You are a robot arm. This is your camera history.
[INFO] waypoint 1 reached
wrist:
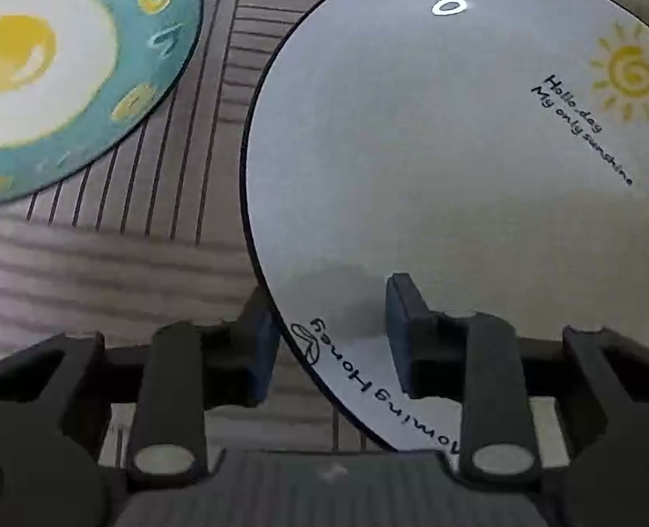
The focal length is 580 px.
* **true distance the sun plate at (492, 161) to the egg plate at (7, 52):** 207 mm
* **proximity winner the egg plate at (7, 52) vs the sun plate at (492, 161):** The sun plate
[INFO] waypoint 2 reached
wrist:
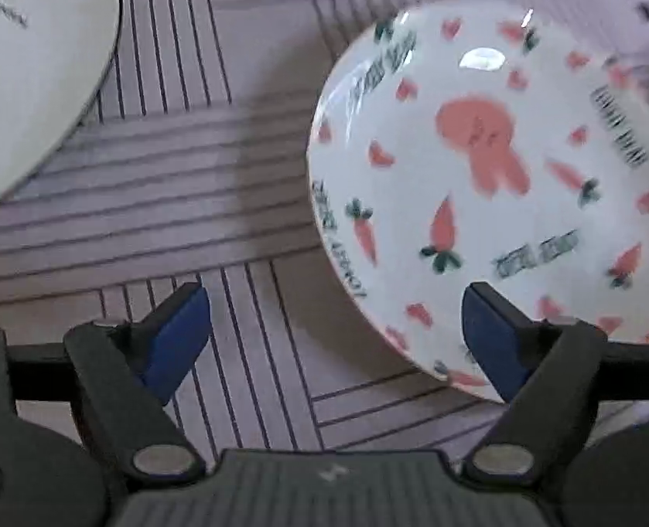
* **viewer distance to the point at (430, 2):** 278 mm
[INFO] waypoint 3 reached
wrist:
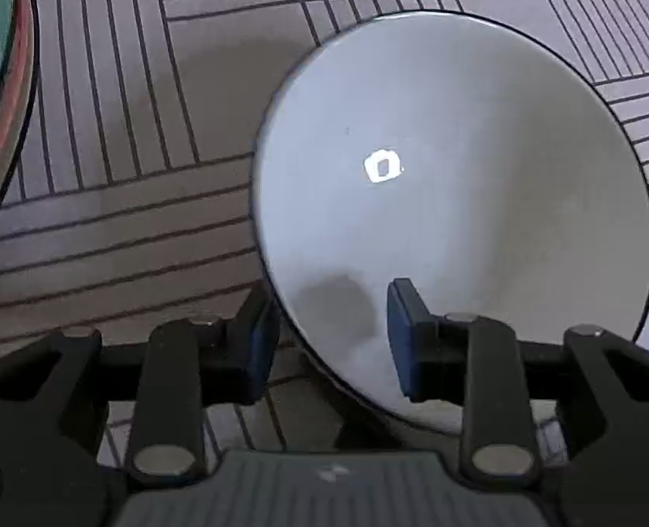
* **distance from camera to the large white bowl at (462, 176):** 171 mm
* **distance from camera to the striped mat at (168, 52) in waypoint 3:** 184 mm
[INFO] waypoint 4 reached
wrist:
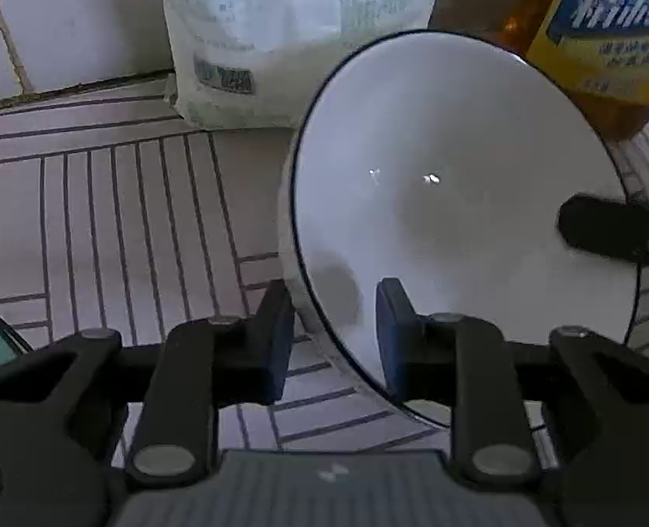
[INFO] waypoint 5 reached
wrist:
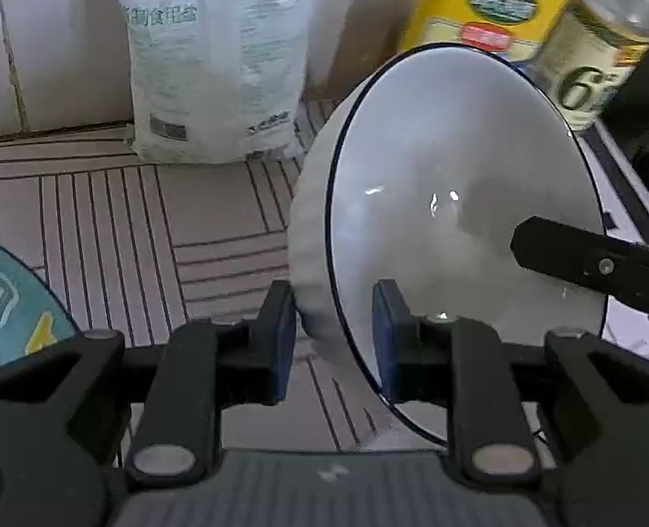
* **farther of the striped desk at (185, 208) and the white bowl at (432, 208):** The striped desk
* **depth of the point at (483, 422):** 72 mm
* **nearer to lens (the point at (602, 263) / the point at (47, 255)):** The point at (602, 263)
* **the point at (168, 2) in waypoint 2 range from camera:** 254 mm
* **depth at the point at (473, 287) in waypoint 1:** 172 mm
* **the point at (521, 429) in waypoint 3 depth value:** 69 mm
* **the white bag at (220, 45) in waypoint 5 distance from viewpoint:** 251 mm
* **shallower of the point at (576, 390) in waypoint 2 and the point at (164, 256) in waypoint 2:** The point at (576, 390) in waypoint 2
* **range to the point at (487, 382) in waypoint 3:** 80 mm
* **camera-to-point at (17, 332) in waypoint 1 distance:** 185 mm
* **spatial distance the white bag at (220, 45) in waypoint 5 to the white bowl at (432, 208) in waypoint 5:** 137 mm
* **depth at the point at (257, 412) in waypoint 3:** 163 mm
